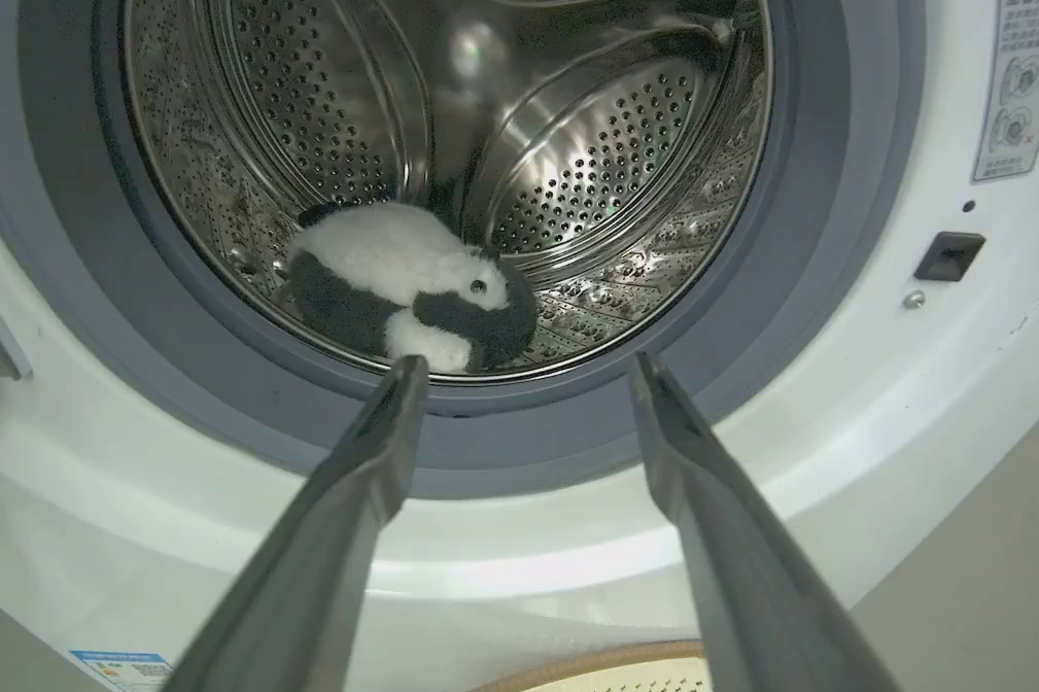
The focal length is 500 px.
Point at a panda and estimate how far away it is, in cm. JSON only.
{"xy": [389, 260], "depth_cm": 40.8}
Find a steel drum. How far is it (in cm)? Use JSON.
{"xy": [604, 157], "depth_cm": 56.0}
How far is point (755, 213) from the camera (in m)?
0.234
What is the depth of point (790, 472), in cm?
28.4
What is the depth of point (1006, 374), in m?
0.224
